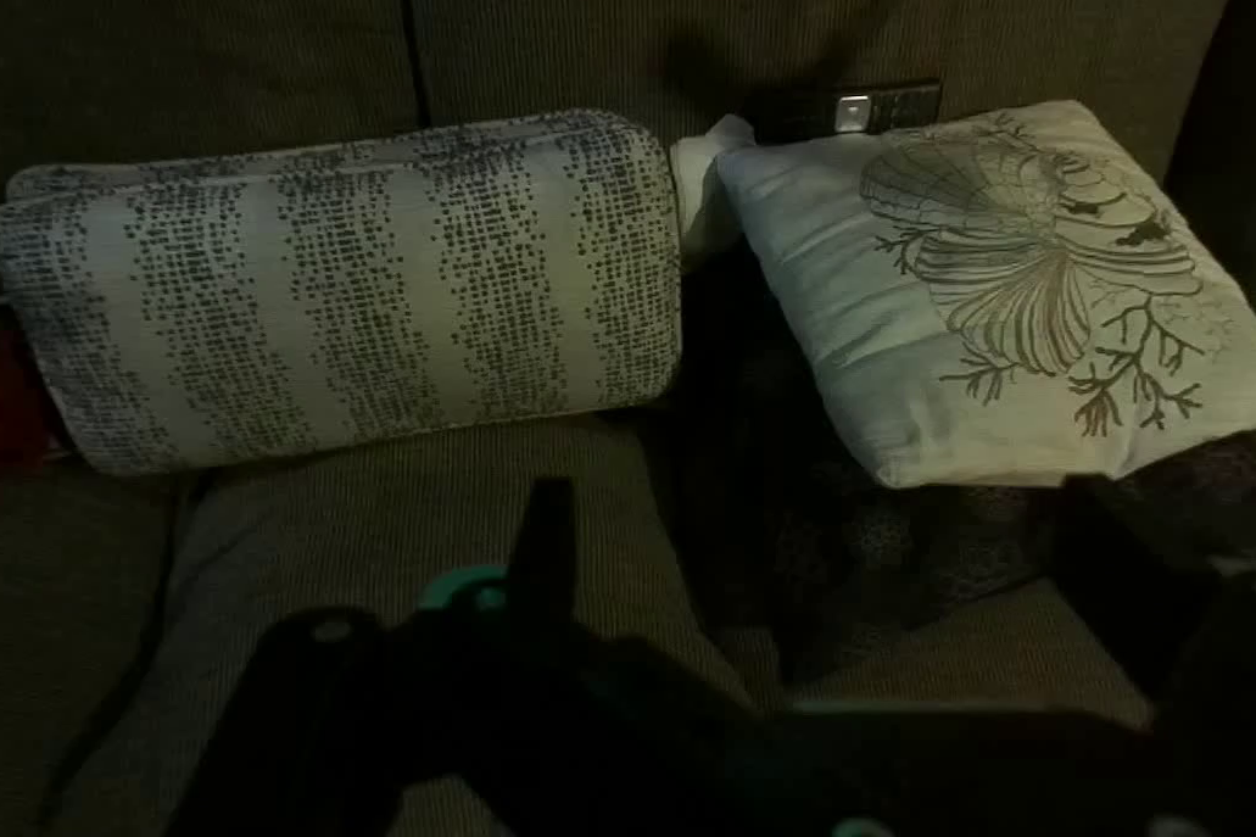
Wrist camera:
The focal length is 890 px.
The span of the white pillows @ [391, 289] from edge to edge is 279 mm.
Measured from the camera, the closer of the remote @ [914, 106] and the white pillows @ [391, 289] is the white pillows.
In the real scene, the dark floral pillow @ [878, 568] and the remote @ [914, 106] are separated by 479 mm, point to point.
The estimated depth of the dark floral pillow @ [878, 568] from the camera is 766 mm.
